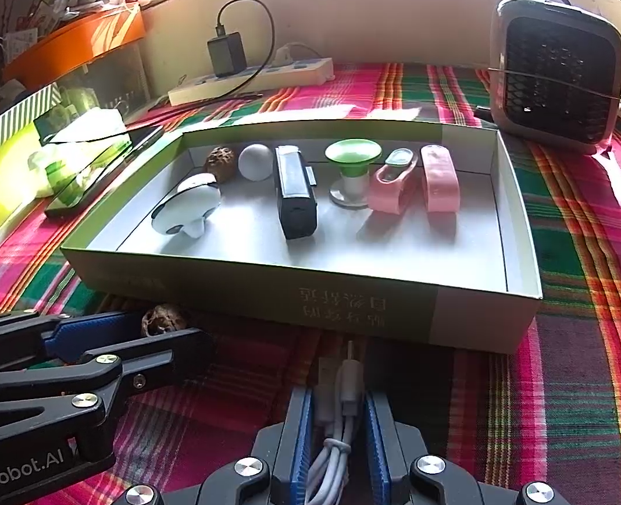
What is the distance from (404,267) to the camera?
0.17 metres

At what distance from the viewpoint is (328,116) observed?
1.115 ft

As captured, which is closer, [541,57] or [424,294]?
[424,294]

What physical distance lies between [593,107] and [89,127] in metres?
0.54

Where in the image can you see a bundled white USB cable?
(334, 447)

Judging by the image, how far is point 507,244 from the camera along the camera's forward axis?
162mm

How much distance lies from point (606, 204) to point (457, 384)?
0.20 m

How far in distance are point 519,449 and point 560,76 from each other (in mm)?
274

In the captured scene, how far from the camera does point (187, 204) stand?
0.20 m

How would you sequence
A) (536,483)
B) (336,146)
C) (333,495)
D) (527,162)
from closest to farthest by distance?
(536,483) → (333,495) → (336,146) → (527,162)

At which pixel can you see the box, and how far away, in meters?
[366,319], 0.136 meters

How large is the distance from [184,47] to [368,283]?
65.7 cm

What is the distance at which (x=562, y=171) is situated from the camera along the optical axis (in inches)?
8.89

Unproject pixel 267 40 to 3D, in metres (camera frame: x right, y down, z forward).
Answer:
(-0.078, -0.370, 0.541)

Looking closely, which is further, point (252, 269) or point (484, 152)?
point (484, 152)

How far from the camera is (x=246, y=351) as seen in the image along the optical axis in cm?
15.0

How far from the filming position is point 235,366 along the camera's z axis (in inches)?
5.70

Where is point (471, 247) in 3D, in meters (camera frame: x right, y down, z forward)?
(0.083, -0.004, 0.173)

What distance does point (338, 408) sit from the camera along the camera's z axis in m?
0.11
